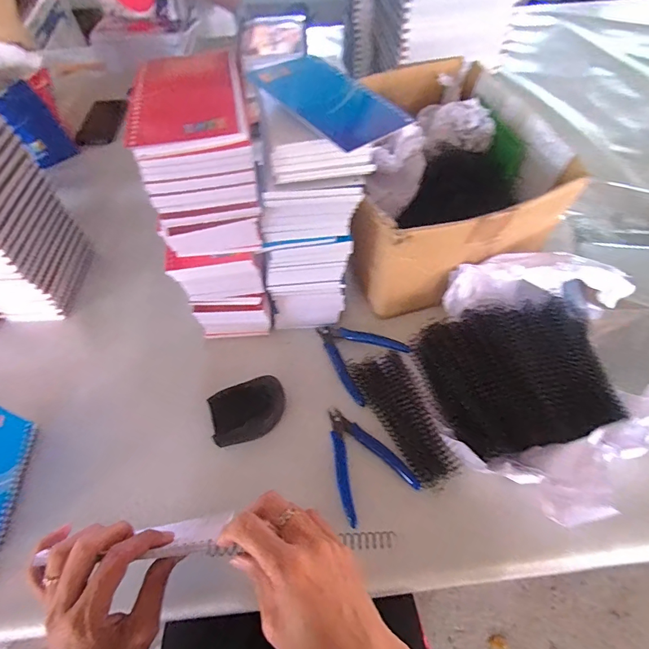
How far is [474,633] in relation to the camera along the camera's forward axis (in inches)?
38.14

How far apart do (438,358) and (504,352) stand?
70mm

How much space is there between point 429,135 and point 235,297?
34.0 centimetres

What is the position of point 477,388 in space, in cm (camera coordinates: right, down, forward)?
(16.5, 6.9, 42.9)

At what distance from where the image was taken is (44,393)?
47.1cm

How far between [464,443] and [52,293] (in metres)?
0.524

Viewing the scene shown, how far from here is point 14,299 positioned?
19.74 inches

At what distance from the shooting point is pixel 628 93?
0.748 metres

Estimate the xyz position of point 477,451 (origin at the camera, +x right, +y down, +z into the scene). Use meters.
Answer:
(0.157, 0.130, 0.407)

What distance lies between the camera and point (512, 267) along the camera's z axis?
1.492 feet

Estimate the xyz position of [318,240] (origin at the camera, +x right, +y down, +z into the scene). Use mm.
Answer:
(-6, -83, 395)

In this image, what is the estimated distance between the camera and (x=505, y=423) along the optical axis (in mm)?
412

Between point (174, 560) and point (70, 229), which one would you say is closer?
point (174, 560)

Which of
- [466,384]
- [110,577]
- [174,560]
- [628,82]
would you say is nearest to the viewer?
[110,577]

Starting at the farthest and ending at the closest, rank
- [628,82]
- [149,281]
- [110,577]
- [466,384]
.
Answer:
[628,82] > [149,281] > [466,384] > [110,577]

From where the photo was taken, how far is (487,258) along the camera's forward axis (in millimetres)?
474

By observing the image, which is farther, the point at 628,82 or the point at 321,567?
the point at 628,82

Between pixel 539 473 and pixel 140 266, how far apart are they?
1.765 feet

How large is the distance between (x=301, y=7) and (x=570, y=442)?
1.999 m

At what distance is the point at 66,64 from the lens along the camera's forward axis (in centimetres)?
79.5

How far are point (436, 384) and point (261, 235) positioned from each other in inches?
9.85

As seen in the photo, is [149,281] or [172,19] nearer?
[149,281]

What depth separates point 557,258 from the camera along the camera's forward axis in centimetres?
44.3
